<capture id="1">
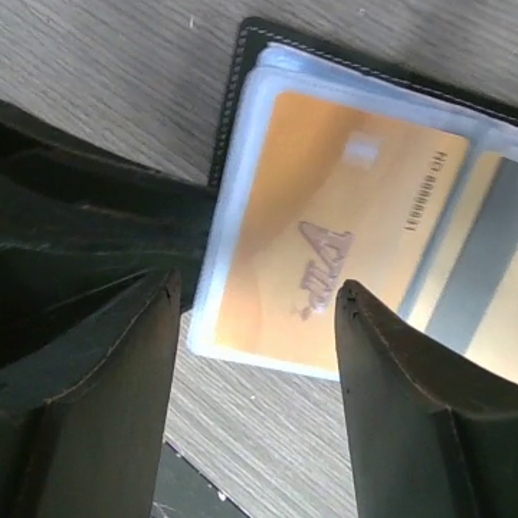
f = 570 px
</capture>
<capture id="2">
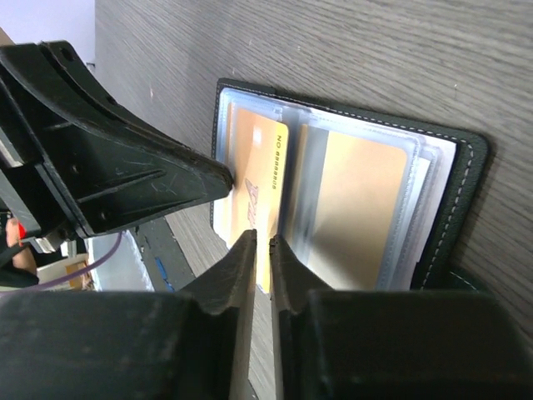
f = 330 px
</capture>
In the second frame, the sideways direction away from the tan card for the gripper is left.
